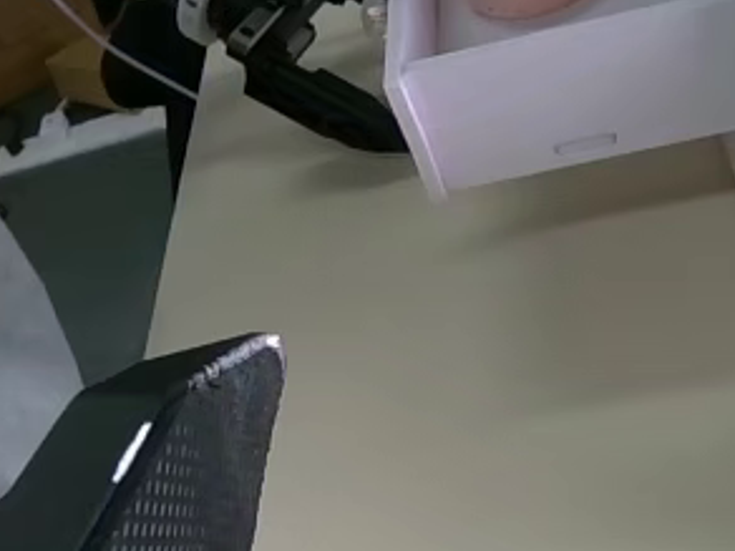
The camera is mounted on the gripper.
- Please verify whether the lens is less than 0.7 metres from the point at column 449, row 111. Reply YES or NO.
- YES
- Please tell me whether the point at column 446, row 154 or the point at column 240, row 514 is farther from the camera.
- The point at column 446, row 154
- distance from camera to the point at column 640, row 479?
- 0.295 metres
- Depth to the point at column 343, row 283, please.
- 0.395 metres
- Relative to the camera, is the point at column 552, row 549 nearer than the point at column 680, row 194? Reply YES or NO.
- YES
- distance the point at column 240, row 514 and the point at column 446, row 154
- 0.224 metres
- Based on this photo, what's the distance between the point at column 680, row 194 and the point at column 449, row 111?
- 0.126 metres
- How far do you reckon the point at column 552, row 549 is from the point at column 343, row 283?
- 0.147 metres
